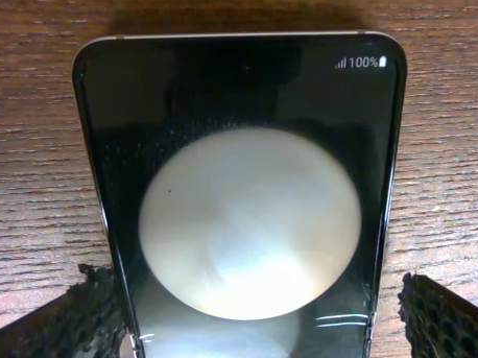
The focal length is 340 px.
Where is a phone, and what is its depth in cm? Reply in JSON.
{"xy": [180, 95], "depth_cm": 7.3}
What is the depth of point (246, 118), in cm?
7.6
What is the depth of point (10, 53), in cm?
7.0
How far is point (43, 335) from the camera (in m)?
0.062
